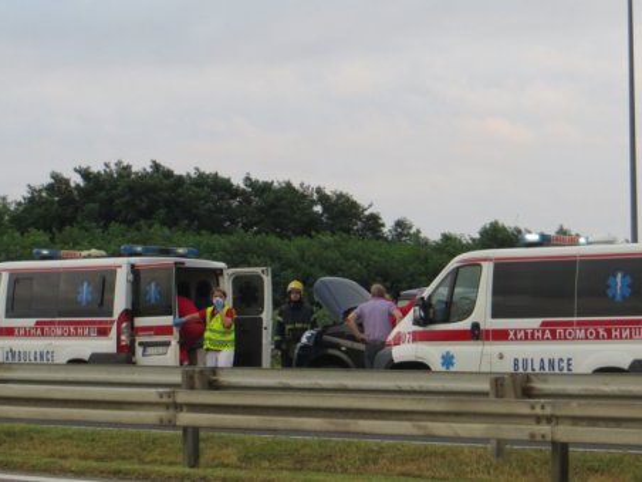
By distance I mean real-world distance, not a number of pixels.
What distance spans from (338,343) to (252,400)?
307 inches

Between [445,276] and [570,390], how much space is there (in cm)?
593

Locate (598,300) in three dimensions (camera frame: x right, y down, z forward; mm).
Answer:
(3041, 653, 15200)

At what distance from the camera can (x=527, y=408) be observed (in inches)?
399

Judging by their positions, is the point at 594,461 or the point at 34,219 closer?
the point at 594,461

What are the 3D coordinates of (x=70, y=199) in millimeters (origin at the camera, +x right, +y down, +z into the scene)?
(-13554, -2227, 75210)

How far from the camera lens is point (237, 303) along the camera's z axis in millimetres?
21461

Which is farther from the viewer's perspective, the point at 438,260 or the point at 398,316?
the point at 438,260

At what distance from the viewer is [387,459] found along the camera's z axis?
1168cm

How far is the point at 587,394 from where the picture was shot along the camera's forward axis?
10.3 meters

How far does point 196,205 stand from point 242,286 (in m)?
54.8

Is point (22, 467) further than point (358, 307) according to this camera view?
No

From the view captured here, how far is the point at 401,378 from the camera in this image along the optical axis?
11.1 m

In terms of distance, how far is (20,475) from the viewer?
11594 mm

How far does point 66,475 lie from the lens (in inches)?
455

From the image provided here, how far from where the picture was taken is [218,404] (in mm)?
11529

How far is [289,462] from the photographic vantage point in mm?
11978

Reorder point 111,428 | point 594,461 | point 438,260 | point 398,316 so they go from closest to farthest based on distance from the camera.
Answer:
1. point 594,461
2. point 111,428
3. point 398,316
4. point 438,260

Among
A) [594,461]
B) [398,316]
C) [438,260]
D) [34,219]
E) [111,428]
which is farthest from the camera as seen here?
[34,219]

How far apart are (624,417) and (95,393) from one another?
476cm

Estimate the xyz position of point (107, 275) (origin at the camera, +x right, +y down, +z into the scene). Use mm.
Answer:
(-3098, 494, 20160)

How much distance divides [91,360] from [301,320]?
320 centimetres

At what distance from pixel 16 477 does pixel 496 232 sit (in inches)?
1856
